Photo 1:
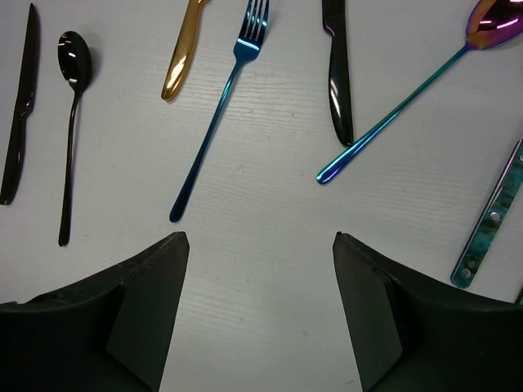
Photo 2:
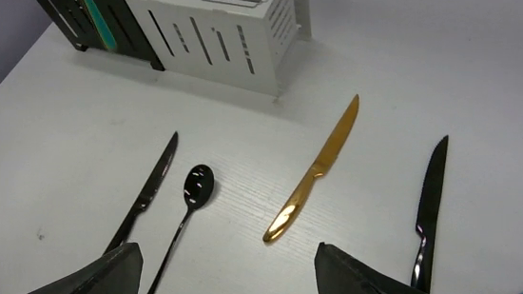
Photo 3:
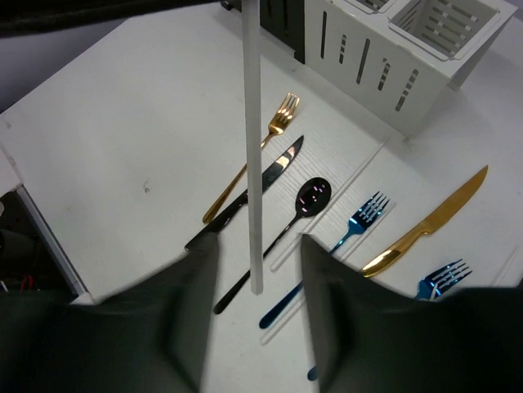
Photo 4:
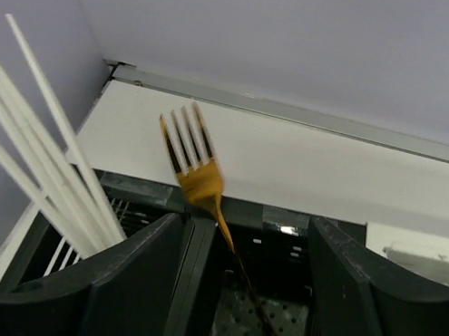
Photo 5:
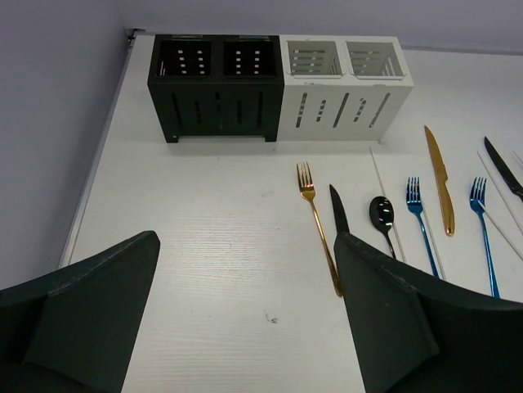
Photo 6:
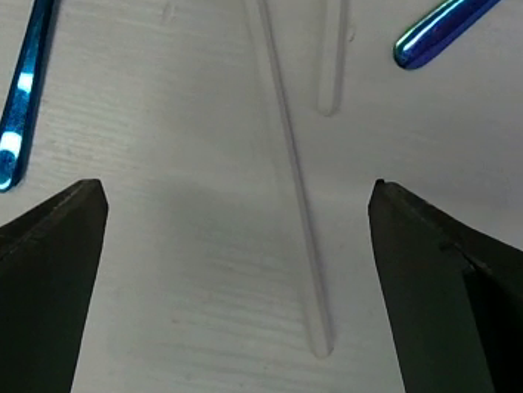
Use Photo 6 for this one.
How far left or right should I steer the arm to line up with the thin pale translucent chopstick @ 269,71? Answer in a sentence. Measured sideways from the fingers, the position of the thin pale translucent chopstick @ 269,71 is 0.4 inches to the right.
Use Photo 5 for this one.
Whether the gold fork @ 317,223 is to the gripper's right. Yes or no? yes
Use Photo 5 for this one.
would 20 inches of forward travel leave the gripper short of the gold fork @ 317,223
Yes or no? no
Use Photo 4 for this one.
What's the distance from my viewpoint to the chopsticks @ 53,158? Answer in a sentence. The chopsticks @ 53,158 appear at a camera distance of 7.6 inches.
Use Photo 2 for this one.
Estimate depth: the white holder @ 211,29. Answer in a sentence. Measured from the camera, the white holder @ 211,29 is 16.7 inches away.
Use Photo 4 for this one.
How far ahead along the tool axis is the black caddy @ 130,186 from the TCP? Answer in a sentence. The forward offset of the black caddy @ 130,186 from the gripper's fingertips along the tool axis is 1.9 inches.
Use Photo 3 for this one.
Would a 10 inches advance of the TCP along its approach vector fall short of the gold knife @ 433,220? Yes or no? no
